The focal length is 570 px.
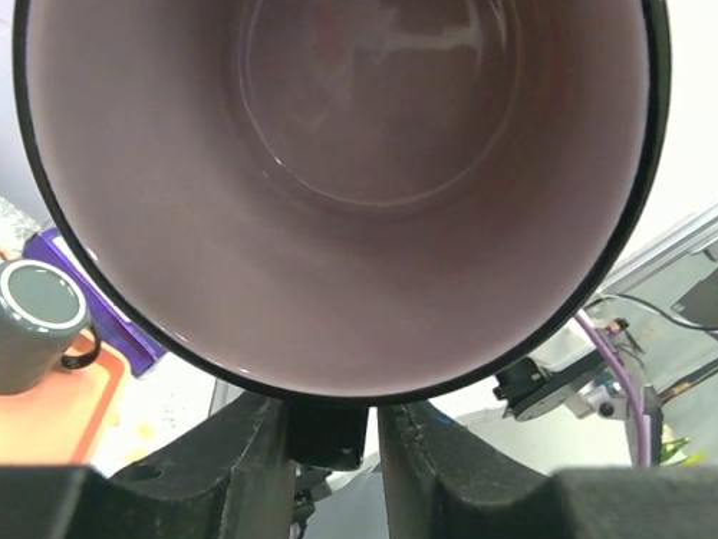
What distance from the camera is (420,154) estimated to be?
5.52 inches

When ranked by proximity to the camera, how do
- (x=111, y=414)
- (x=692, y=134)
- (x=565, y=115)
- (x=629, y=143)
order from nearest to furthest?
(x=629, y=143), (x=565, y=115), (x=111, y=414), (x=692, y=134)

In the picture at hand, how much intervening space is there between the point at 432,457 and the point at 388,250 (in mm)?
61

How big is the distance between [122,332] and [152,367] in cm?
6.7

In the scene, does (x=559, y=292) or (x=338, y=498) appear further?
(x=338, y=498)

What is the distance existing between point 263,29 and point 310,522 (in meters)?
0.69

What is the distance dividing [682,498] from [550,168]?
8.1cm

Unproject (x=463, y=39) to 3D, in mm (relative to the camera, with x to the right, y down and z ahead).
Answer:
(24, -52, 132)

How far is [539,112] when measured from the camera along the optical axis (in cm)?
11.4

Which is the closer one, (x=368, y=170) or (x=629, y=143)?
(x=629, y=143)

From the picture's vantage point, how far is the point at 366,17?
0.14 m

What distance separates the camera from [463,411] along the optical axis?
544 mm

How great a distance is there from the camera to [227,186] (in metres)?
0.13

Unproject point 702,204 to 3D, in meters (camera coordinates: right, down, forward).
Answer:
(0.457, -0.085, 0.759)

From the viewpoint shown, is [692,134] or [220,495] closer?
[220,495]

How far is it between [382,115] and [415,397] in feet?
0.24

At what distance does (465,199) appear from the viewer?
0.13m

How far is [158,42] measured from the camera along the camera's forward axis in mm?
115

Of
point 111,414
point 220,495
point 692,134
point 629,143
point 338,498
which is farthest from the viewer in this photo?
point 338,498

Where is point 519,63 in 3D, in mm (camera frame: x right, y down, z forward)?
(34, -44, 124)

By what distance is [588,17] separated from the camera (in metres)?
0.09

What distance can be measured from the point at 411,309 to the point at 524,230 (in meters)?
0.03

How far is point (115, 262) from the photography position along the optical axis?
0.10 m
